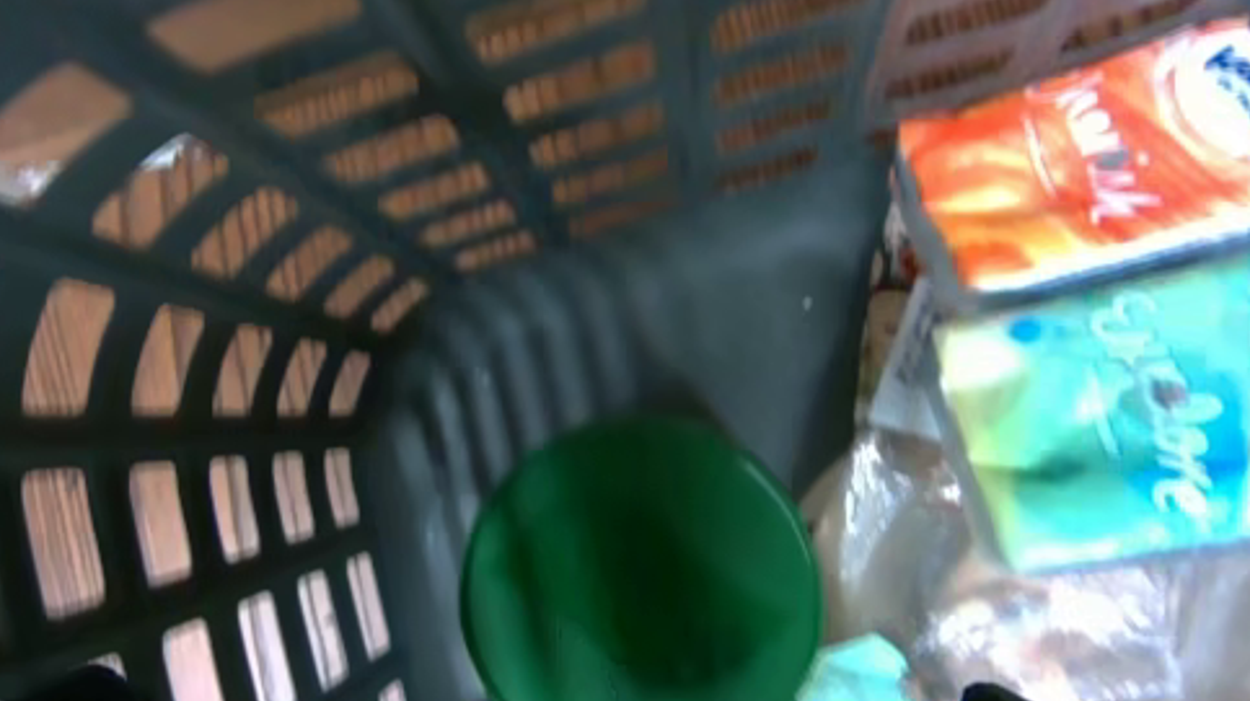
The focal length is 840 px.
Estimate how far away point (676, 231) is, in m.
0.224
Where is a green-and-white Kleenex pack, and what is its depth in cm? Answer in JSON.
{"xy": [1160, 394], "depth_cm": 15.5}
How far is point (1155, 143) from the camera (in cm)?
16.9
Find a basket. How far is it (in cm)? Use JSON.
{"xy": [115, 177], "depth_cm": 12.4}
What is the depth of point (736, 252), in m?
0.228
